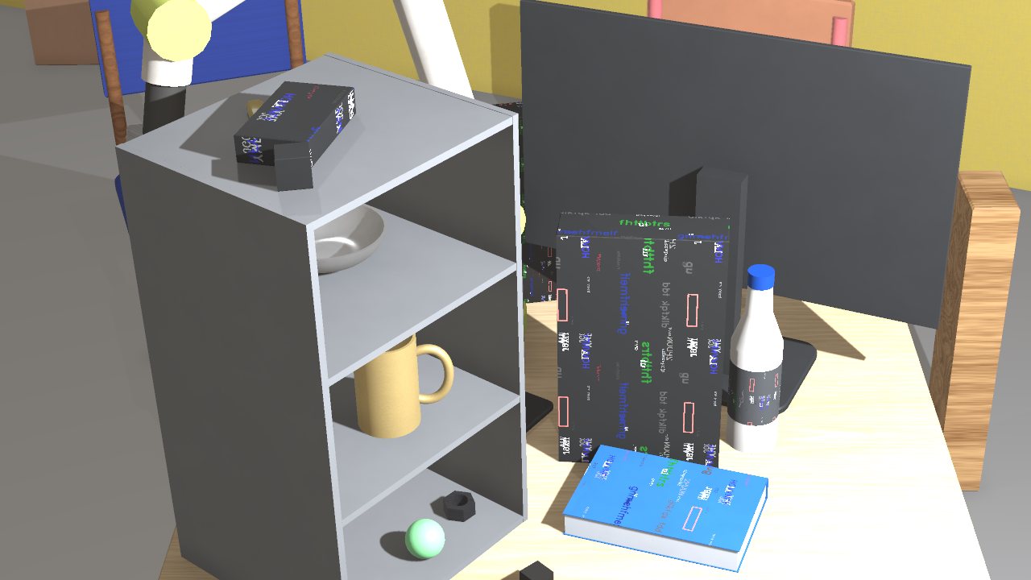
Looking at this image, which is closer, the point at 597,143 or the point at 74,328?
the point at 597,143

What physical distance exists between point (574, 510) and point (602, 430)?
12.9cm

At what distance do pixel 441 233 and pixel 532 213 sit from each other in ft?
1.316

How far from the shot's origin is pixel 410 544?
1772 mm

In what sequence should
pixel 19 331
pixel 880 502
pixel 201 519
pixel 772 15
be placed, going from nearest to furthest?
pixel 201 519 < pixel 880 502 < pixel 772 15 < pixel 19 331

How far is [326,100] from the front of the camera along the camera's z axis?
1576 millimetres

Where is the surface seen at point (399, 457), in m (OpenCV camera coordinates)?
(-0.117, 0.169, 1.678)

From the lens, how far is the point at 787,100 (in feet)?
6.215

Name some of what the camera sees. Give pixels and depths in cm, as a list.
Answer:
- book (667,507): 182.4 cm
- bottle (755,369): 189.4 cm

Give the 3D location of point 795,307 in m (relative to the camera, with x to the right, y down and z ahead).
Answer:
(0.376, 0.023, 2.235)

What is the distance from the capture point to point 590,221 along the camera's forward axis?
182.0 centimetres

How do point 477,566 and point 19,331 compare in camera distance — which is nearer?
point 477,566

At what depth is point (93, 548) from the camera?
3.149 metres

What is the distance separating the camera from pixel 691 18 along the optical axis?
3326 mm

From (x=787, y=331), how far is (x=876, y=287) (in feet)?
0.791

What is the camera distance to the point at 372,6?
4964 millimetres

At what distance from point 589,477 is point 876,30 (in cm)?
270.7

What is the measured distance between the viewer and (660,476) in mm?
1873
